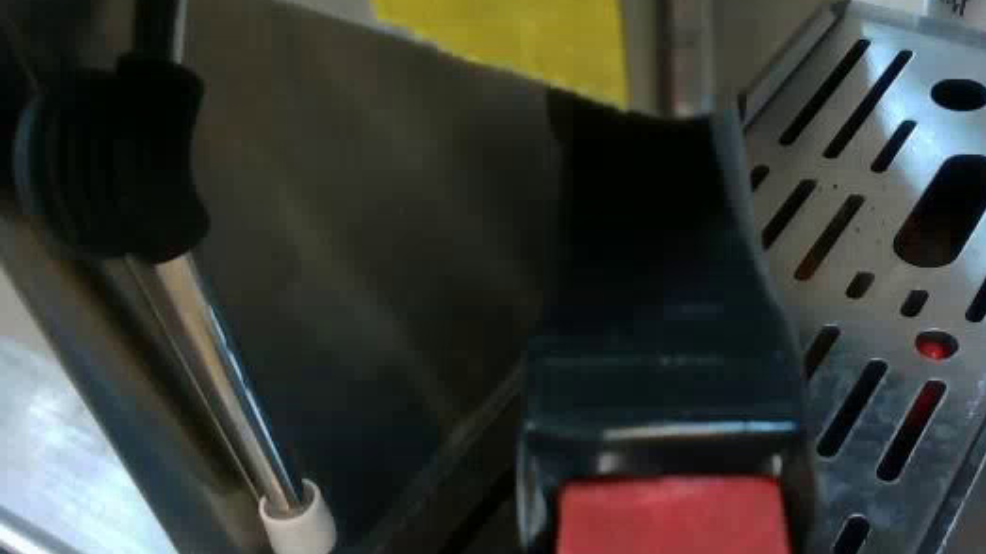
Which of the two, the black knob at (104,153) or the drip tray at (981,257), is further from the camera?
the drip tray
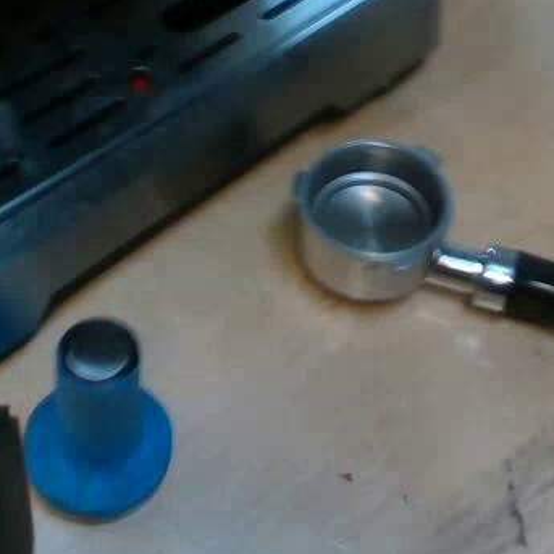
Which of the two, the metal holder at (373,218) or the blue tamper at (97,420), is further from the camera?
the metal holder
